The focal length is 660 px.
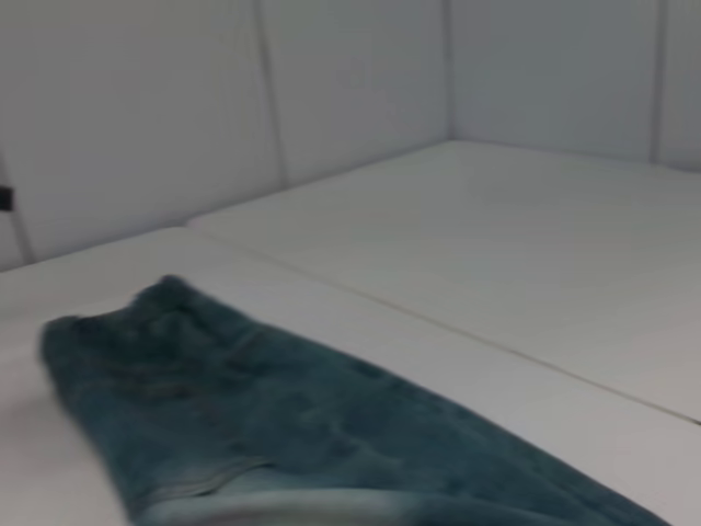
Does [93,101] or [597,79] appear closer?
[93,101]

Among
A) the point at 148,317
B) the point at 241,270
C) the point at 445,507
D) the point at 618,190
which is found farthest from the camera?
the point at 618,190

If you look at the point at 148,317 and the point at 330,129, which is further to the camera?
the point at 330,129

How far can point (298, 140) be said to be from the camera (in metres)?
0.98

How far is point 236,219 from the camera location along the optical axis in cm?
88.8

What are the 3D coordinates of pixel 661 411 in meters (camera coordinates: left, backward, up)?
(-0.196, -0.433, -0.095)

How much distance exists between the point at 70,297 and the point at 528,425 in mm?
489

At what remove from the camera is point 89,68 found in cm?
76.7

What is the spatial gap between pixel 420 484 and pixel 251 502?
0.322 feet

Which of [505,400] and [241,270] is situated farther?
[241,270]

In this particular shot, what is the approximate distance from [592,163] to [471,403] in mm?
655

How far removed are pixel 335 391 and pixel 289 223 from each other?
16.64 inches

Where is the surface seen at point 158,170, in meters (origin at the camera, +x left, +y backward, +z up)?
(0.256, -0.854, 0.121)

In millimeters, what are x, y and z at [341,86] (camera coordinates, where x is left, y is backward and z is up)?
(25, -1001, 269)

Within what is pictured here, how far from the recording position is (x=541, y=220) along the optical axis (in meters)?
0.79

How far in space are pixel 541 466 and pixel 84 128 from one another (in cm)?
64.4

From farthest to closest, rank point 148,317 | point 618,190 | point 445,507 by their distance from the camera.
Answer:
point 618,190 → point 148,317 → point 445,507

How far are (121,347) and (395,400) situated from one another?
237 millimetres

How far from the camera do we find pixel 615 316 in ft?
1.83

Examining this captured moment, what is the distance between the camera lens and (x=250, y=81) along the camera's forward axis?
90.3 cm

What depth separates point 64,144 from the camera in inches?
30.45

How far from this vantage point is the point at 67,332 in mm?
552

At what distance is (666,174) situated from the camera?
2.998 ft
